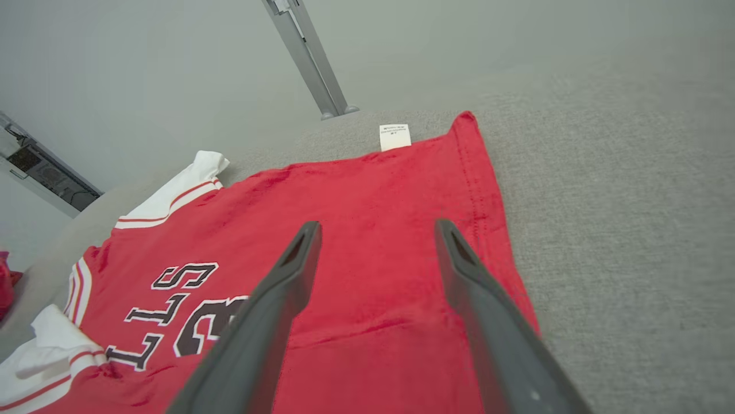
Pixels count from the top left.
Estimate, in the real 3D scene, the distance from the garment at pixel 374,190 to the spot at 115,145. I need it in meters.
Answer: 1.073 m
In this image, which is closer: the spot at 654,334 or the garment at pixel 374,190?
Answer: the spot at 654,334
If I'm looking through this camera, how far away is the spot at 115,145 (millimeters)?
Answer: 888 mm
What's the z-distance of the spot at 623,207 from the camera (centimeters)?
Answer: 15.3 cm
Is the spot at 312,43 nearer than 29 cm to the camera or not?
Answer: no
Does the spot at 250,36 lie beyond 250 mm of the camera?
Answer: yes
